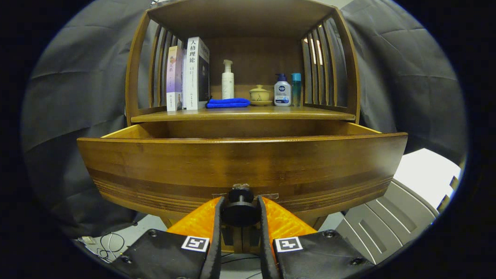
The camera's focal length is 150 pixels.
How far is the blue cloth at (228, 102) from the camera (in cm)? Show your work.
Real span ≈ 13.7 cm
Edges: (206, 103), (249, 102)
Apparent span = √((249 − 206)² + (103 − 102)²) = 43 px
Depth = focal length × real span ÷ apparent span = 150 × 13.7 ÷ 43 = 47.8 cm
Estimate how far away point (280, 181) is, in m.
0.153
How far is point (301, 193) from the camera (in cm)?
15.8
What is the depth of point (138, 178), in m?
0.152
